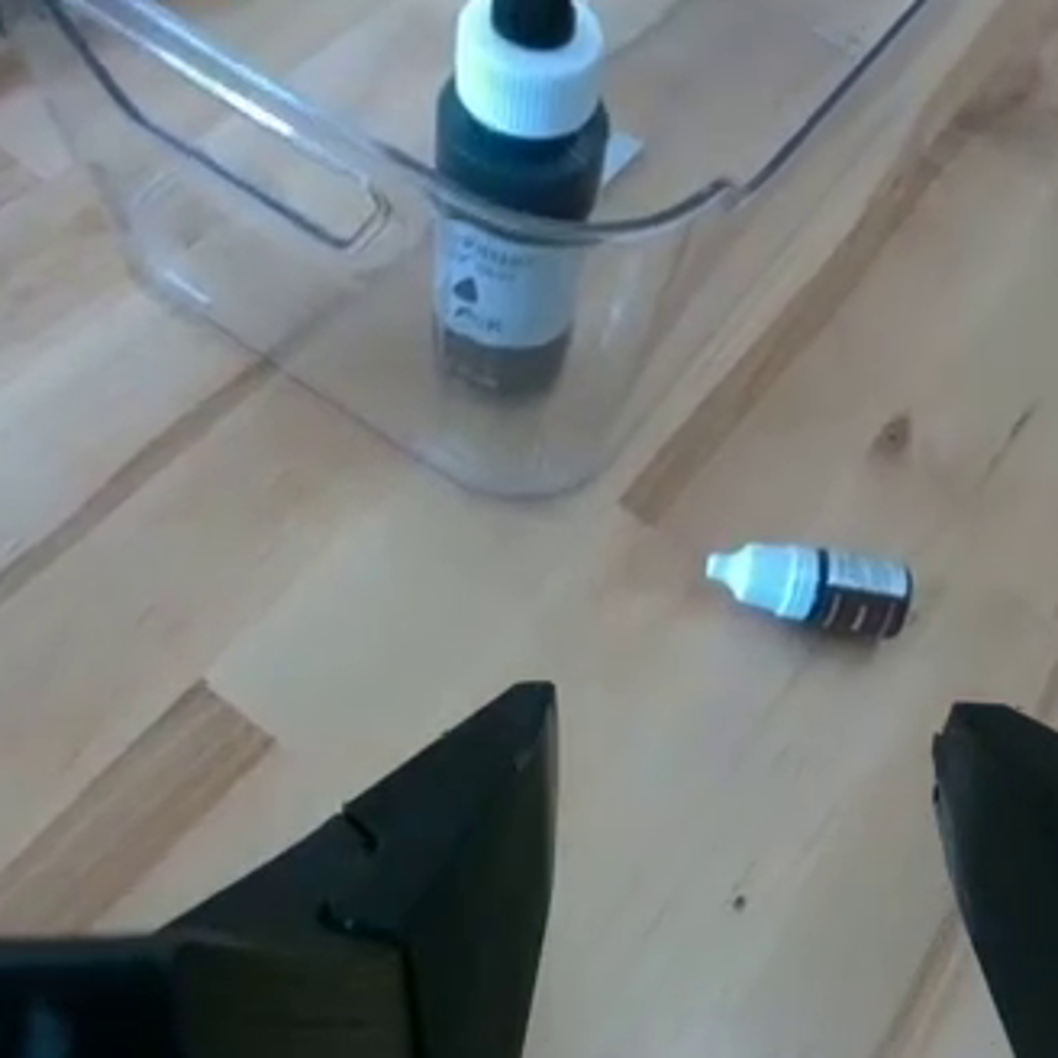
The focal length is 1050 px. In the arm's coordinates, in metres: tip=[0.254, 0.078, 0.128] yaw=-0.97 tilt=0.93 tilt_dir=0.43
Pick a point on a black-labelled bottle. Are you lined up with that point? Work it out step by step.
Black-labelled bottle: pixel (837, 591)
Going straight down, the gripper lands at: (584, 966)
Error right in the image ~ 0.053 m
Error up in the image ~ 0.081 m
Image right, in the arm's axes = (cos(yaw), sin(yaw)) = (cos(-0.97), sin(-0.97)) = (0.565, -0.825)
Image up, in the arm's axes = (-sin(yaw), cos(yaw)) = (0.825, 0.565)
Move = error right * image right + error up * image up = 0.053 * (0.565, -0.825) + 0.081 * (0.825, 0.565) = (0.097, 0.002) m
Goal = tip + move = (0.254, 0.078) + (0.097, 0.002) = (0.351, 0.080) m
Distance to move = sqrt(0.097**2 + 0.002**2) = 0.097 m
Lined up (within 0.02 m)? 0.097 >= 0.02, so no
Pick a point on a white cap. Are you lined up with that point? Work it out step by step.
White cap: pixel (530, 91)
Going straight down, the gripper lands at: (584, 966)
Error right in the image ~ -0.030 m
Error up in the image ~ 0.132 m
Image right, in the arm's axes = (cos(yaw), sin(yaw)) = (cos(-0.97), sin(-0.97)) = (0.565, -0.825)
Image up, in the arm's axes = (-sin(yaw), cos(yaw)) = (0.825, 0.565)
Move = error right * image right + error up * image up = -0.030 * (0.565, -0.825) + 0.132 * (0.825, 0.565) = (0.092, 0.099) m
Goal = tip + move = (0.254, 0.078) + (0.092, 0.099) = (0.346, 0.177) m
Distance to move = sqrt(0.092**2 + 0.099**2) = 0.135 m
Lined up (within 0.02 m)? 0.135 >= 0.02, so no
